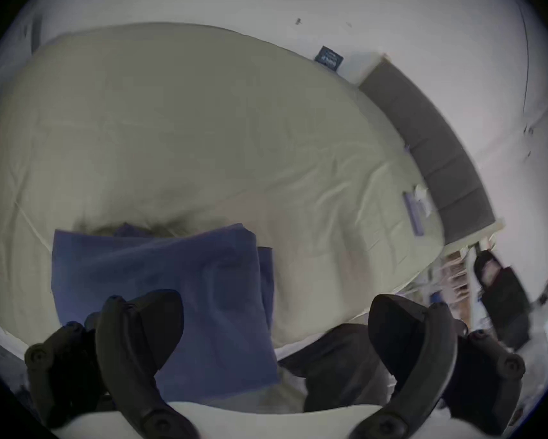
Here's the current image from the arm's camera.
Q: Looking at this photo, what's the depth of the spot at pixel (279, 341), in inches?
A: 8.0
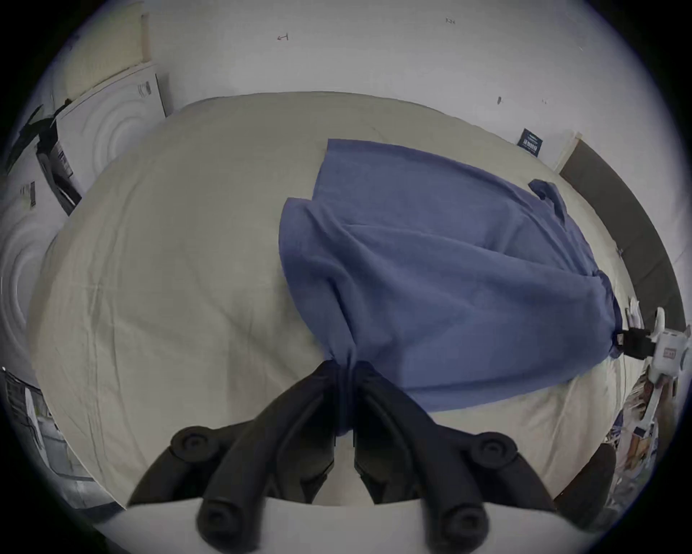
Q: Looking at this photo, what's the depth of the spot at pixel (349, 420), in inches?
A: 3.3
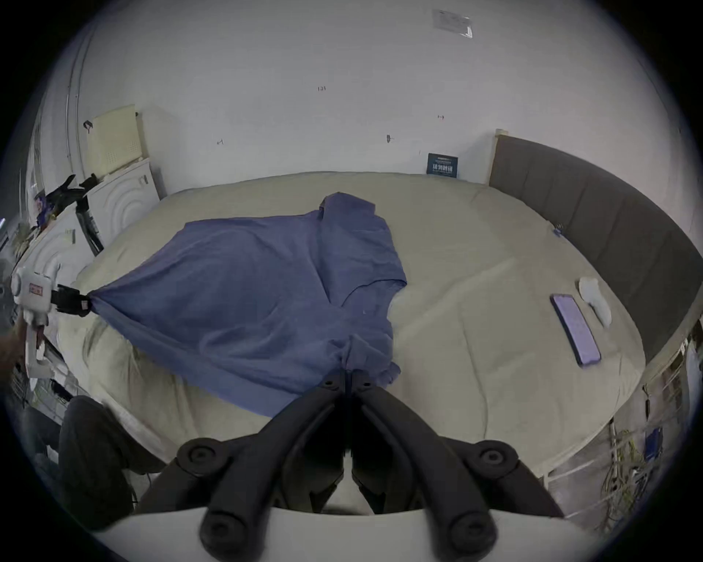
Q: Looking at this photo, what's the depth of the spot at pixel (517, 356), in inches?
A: 8.5
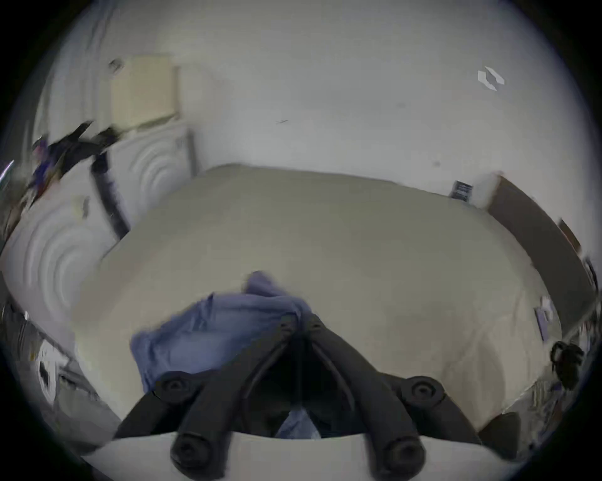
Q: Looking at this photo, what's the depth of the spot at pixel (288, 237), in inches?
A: 19.2
